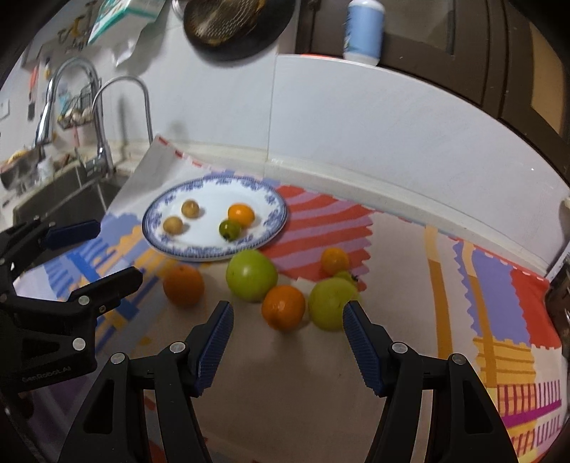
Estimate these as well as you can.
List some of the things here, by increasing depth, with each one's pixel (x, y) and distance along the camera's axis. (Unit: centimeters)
- green apple: [327, 299], 17.3 cm
- orange fruit: [283, 307], 17.5 cm
- orange fruit: [183, 285], 18.0 cm
- green apple: [250, 275], 19.0 cm
- small green fruit: [346, 275], 21.6 cm
- orange fruit: [333, 260], 23.6 cm
- small brown fruit: [172, 225], 25.9 cm
- small green fruit: [230, 230], 26.0 cm
- blue and white plate: [200, 240], 26.7 cm
- orange fruit: [242, 214], 28.0 cm
- small brown fruit: [190, 209], 28.8 cm

